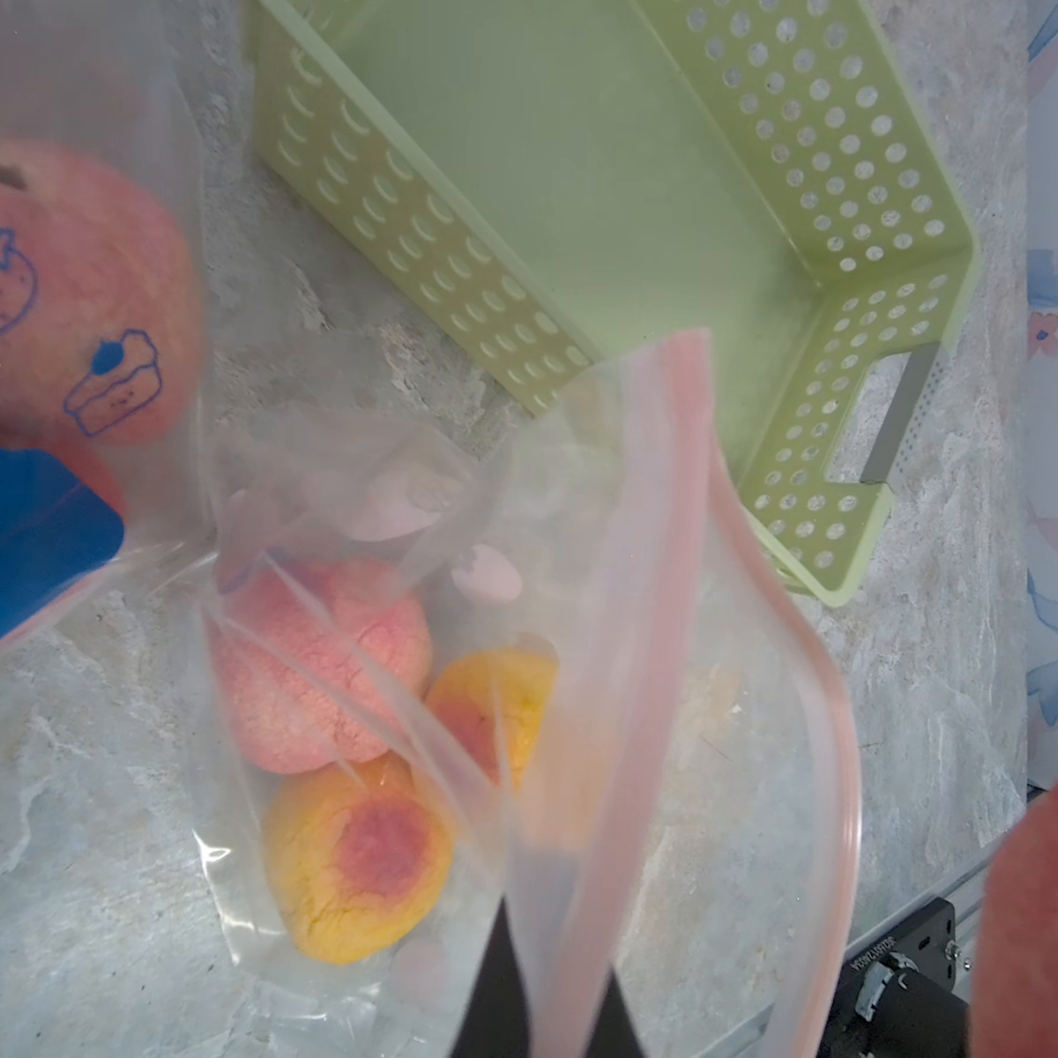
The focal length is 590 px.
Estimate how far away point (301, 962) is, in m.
0.23
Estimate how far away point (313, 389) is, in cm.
22.2
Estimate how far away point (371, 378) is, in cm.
23.3
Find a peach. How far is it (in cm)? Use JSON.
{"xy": [357, 843], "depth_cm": 17.9}
